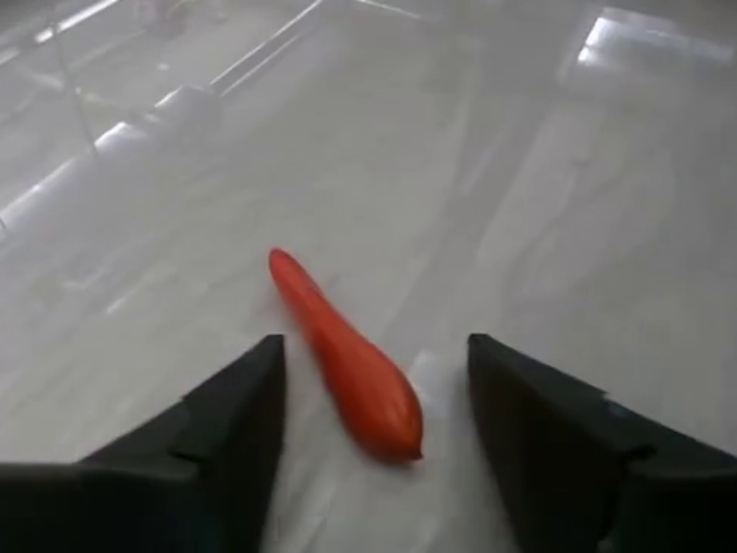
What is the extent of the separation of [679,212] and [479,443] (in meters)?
0.081

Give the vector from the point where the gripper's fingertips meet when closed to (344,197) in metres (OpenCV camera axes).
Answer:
(-0.008, -0.040, 0.017)

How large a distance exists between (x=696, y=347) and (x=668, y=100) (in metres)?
0.088

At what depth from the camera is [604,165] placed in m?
0.138

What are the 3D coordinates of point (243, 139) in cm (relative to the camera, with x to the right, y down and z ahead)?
(-3.6, -3.9, 13.9)

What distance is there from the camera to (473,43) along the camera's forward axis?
177mm

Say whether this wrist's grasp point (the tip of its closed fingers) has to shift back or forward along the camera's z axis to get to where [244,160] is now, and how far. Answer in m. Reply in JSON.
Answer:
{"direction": "forward", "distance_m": 0.023}

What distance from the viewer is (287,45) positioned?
0.172m

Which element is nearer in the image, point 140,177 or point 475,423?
point 475,423

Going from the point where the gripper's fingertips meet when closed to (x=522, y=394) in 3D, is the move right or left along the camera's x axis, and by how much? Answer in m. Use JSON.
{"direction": "right", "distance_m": 0.023}

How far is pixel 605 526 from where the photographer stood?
0.208ft

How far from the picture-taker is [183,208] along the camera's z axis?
0.401 ft

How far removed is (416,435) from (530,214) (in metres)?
0.067

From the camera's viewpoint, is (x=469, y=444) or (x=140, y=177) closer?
(x=469, y=444)

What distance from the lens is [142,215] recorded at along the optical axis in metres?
0.120

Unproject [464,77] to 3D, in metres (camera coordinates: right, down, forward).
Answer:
(0.030, -0.064, 0.162)

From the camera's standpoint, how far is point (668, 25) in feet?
0.658

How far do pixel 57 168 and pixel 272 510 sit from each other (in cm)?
11.9

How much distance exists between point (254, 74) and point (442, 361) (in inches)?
4.50

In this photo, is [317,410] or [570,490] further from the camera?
[317,410]

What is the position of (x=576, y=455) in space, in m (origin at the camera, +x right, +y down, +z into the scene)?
(0.028, 0.024, 0.069)

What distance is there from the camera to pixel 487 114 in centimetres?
15.0

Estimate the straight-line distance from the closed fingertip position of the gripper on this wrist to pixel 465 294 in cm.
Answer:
2.6

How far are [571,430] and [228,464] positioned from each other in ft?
0.153

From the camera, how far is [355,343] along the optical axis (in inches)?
3.67

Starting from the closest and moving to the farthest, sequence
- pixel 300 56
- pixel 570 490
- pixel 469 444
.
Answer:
pixel 570 490
pixel 469 444
pixel 300 56

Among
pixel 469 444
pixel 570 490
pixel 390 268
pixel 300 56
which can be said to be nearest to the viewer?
pixel 570 490
